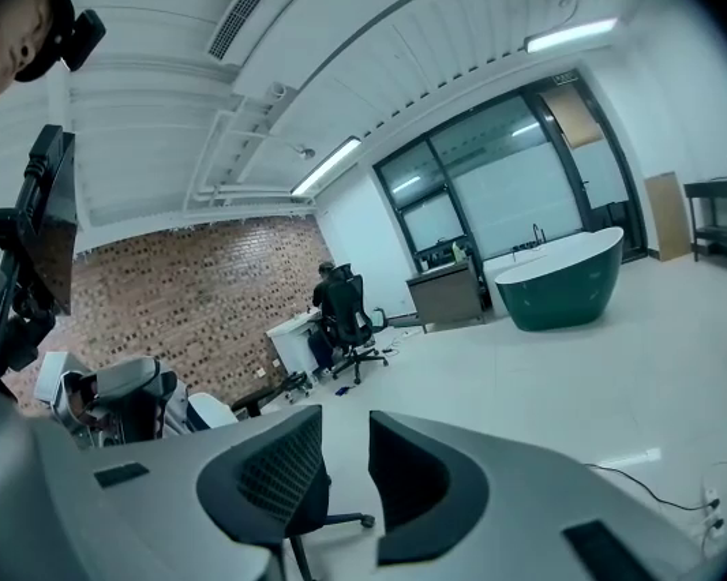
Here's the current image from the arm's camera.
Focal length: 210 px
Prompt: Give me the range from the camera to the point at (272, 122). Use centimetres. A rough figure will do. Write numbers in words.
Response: one hundred fifty-nine centimetres

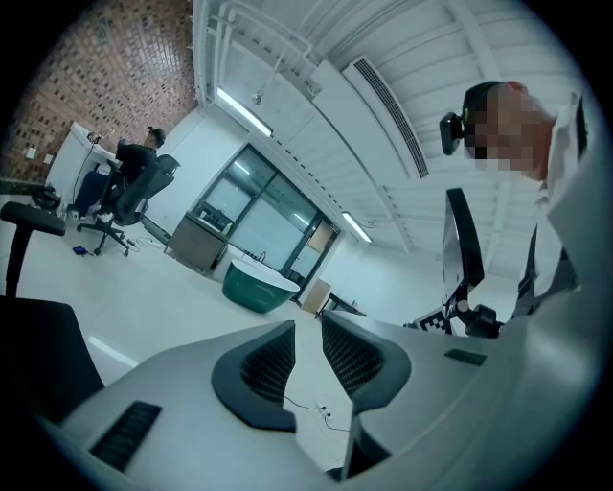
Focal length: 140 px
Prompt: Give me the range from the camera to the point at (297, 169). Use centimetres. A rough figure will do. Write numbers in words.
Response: three hundred six centimetres

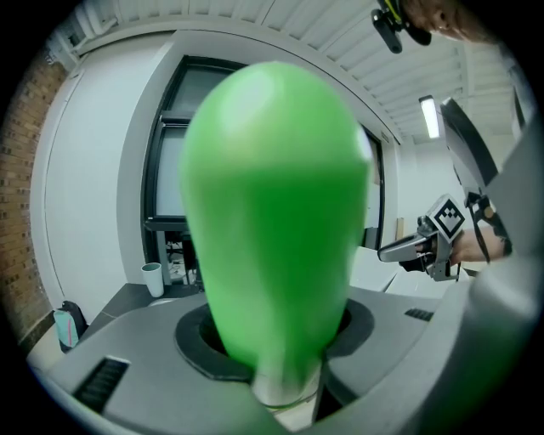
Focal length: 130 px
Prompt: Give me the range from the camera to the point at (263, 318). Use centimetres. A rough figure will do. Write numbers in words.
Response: five centimetres

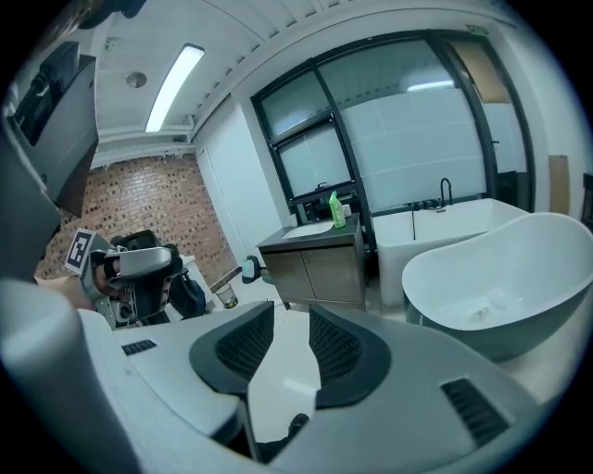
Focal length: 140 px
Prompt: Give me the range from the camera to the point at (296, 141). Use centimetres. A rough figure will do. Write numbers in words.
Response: one hundred fifty-six centimetres

